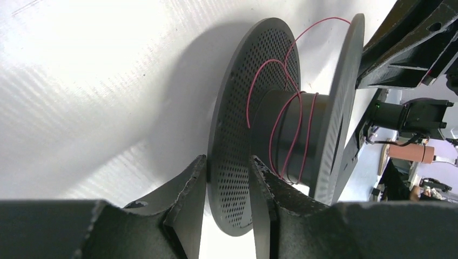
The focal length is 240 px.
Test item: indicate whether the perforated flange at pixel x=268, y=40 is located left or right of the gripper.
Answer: right
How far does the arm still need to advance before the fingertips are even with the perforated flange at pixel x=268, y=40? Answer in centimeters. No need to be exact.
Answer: 10 centimetres
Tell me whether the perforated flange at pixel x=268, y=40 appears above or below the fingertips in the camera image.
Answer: above
